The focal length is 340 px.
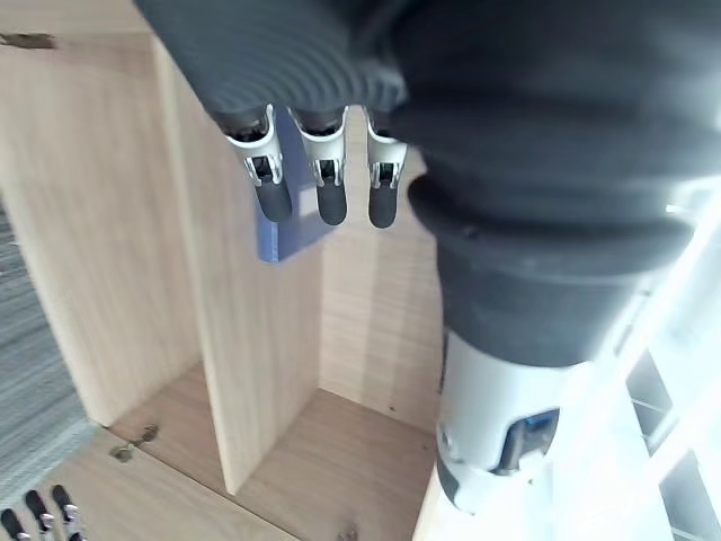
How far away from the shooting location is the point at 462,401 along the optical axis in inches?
3.34

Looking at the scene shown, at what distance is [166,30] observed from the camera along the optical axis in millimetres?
62

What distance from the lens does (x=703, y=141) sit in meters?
0.04

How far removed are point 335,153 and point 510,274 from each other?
0.10m

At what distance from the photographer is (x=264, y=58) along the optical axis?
6.3 cm

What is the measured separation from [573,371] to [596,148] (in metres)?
0.04

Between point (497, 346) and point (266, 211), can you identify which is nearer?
point (497, 346)

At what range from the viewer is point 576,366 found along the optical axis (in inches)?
2.50

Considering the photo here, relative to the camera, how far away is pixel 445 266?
0.06 meters

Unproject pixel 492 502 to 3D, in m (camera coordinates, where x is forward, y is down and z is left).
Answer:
(0.118, 0.076, -0.042)

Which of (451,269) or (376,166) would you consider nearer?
(451,269)

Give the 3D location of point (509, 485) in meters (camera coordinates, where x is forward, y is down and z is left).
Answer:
(0.106, 0.063, -0.043)

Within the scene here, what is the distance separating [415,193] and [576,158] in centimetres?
3.1

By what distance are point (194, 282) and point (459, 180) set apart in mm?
495

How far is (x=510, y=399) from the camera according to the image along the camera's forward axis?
0.217 feet

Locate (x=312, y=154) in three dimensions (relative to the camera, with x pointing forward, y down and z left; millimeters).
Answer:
(136, -50, 23)

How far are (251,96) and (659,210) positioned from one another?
78 mm

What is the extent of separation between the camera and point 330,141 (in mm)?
124

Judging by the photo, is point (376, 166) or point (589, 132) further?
point (376, 166)

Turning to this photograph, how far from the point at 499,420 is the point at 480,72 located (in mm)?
70

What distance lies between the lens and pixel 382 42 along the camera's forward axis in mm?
54

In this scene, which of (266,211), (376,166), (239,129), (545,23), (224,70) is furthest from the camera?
(266,211)

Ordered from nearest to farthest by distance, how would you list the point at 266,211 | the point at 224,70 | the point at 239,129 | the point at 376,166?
1. the point at 224,70
2. the point at 239,129
3. the point at 376,166
4. the point at 266,211
